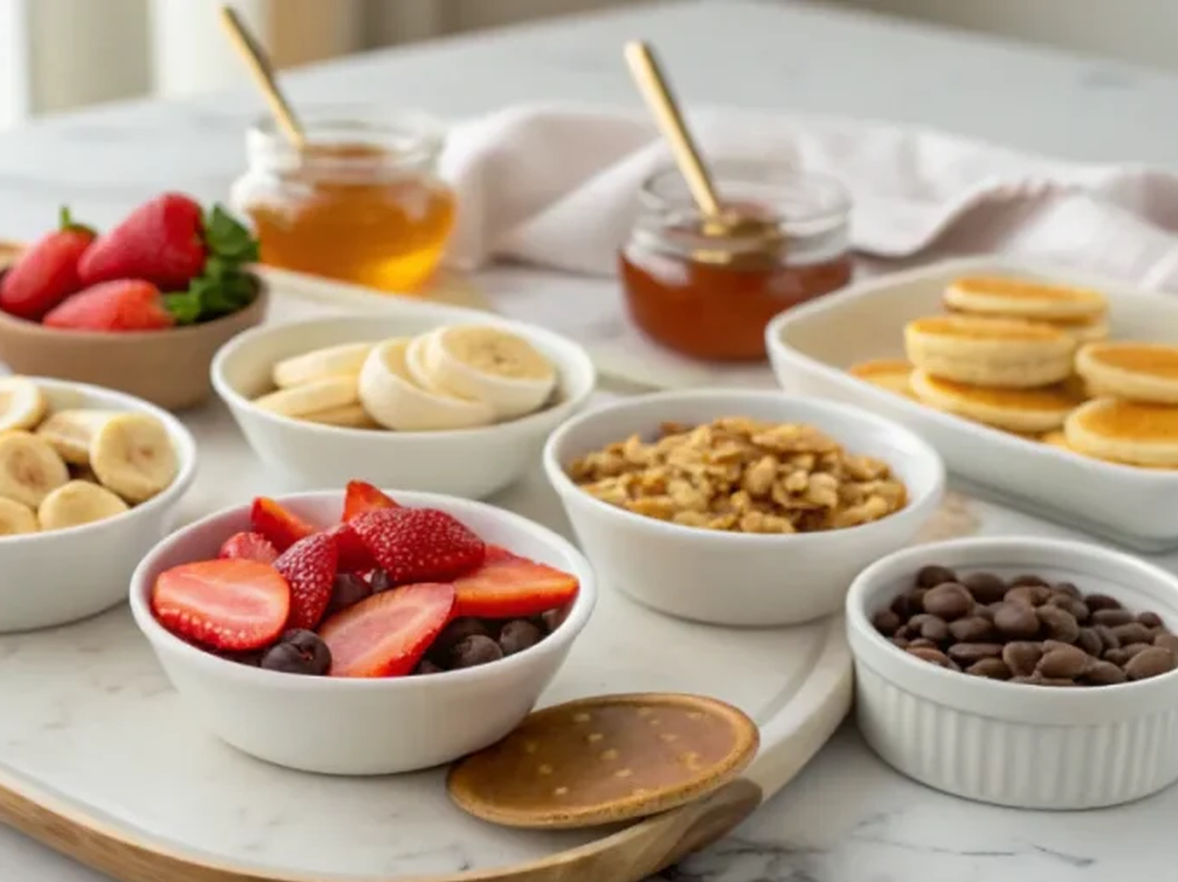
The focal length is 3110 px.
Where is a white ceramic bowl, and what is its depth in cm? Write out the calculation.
Position in the image: (360, 704)
Opposite edges: (165, 668), (569, 651)
Size in pixels = sqrt((569 - 165)**2 + (668 - 651)**2) = 404 px
Actual size ~ 10.5 cm
Depth = focal length * actual size / size in pixels = 3110 * 10.5 / 404 = 80.8 cm
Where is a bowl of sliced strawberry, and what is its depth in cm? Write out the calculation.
Position in the image: (364, 626)
Opposite edges: (140, 626), (587, 619)
Size in pixels = sqrt((587 - 140)**2 + (626 - 619)**2) = 447 px
Actual size ~ 11.8 cm
Depth = focal length * actual size / size in pixels = 3110 * 11.8 / 447 = 82.1 cm
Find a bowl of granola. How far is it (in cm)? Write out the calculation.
Position in the image: (741, 500)
Opposite edges: (559, 497), (936, 504)
Size in pixels = sqrt((936 - 559)**2 + (504 - 497)**2) = 377 px
Actual size ~ 10.9 cm
Depth = focal length * actual size / size in pixels = 3110 * 10.9 / 377 = 89.9 cm
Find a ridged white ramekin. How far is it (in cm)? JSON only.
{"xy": [1024, 715], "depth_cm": 80.8}
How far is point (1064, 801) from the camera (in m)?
0.817
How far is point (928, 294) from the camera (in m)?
1.121
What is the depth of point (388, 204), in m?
1.164
